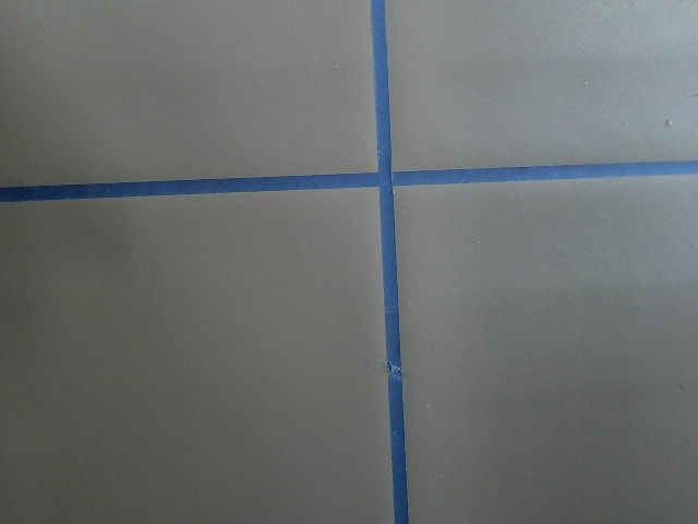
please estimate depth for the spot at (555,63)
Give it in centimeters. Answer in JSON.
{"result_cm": 35.8}
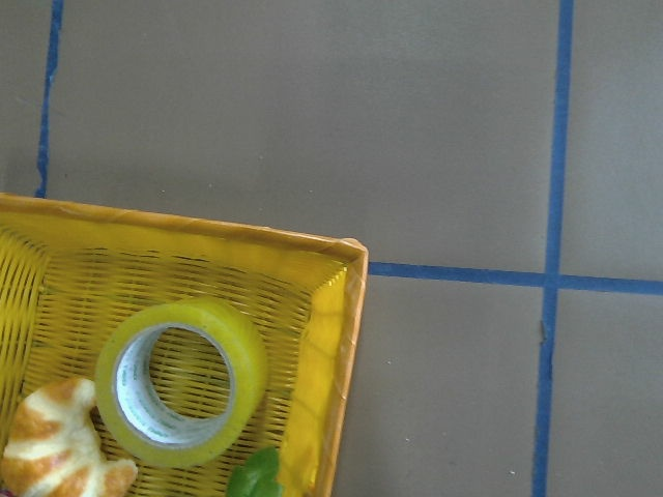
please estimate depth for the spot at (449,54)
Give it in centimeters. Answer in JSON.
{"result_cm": 36.3}
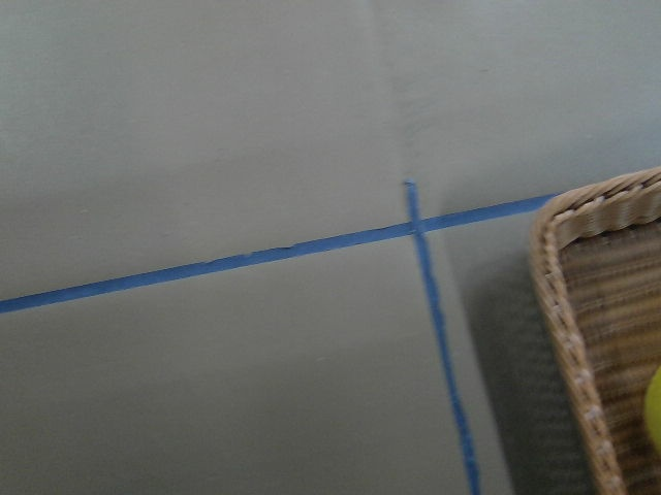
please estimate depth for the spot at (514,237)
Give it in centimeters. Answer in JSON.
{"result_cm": 36.3}
